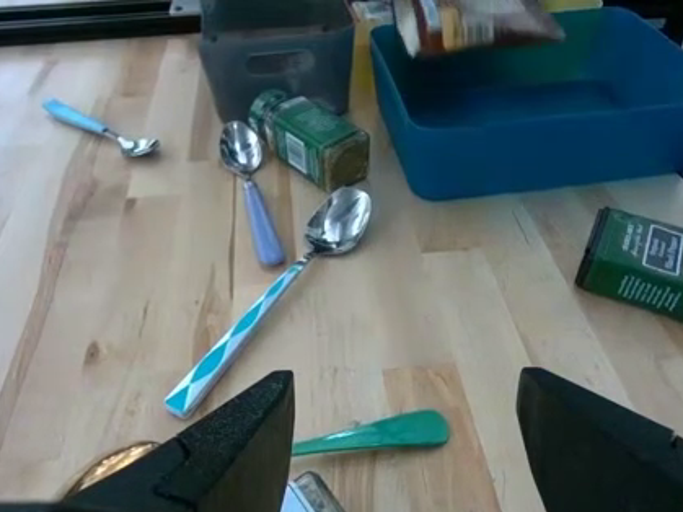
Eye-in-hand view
The horizontal direction the metal spoon near x=334, y=229 must move in the image to reach the brown spice packet is right.
The displacement taking the brown spice packet near x=444, y=25 to the green-handled spoon near x=414, y=429, expressed in the camera's left/right, up/down and forward/back, is 1.2 inches left, 10.3 inches down and 3.8 inches back.
Vertical direction in the photo, the brown spice packet to the metal spoon near x=334, y=229: down.
